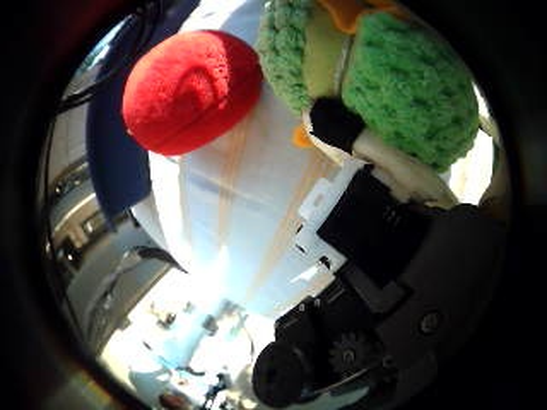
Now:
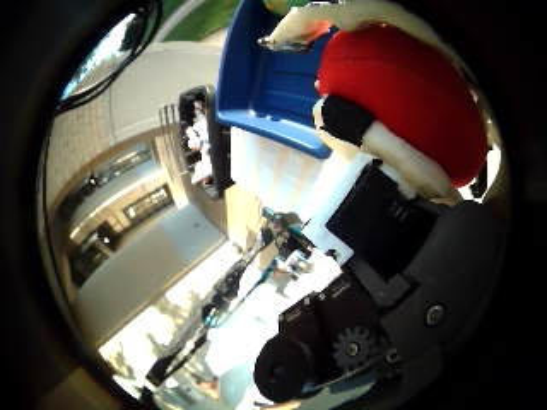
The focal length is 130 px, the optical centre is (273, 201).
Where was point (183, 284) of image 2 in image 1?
[141, 306]
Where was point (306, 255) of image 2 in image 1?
hidden
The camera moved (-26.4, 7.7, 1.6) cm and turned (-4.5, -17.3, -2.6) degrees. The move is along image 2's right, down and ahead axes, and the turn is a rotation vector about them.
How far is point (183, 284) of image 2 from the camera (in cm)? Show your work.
In image 1: (141, 306)
Lens distortion: too large to triangulate
Depth ~ 221.5 cm
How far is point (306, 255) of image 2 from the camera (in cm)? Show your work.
In image 1: hidden, so can't triangulate
Depth ~ 57.2 cm
